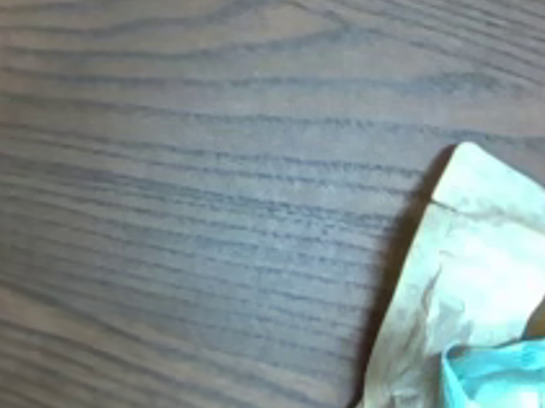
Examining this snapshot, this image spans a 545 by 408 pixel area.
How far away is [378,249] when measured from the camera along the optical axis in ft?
0.988

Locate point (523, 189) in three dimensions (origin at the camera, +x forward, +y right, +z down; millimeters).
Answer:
(303, 81, -4)

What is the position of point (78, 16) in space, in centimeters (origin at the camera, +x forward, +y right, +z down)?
(28.6, -6.7, -6.5)

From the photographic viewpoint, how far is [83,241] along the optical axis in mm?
282

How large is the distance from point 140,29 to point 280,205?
77mm

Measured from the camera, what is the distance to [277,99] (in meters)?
0.297

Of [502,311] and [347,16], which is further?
[347,16]

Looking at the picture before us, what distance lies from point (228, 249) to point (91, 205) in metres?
0.049

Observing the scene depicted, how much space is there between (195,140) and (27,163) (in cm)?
5.8

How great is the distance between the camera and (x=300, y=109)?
0.299m

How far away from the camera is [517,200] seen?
30.0 cm

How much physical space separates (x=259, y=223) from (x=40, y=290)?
0.259ft

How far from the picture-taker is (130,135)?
0.287 m

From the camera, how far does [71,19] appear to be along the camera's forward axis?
0.936 ft

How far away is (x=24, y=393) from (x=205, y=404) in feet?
0.204

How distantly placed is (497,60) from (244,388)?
0.143m

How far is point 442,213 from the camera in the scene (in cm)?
28.9

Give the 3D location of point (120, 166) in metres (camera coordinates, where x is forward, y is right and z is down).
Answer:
(0.286, -0.053, -0.013)

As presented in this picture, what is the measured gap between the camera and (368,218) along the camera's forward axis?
11.86 inches

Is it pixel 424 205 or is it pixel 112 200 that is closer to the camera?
pixel 112 200

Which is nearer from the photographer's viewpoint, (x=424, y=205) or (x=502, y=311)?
(x=502, y=311)
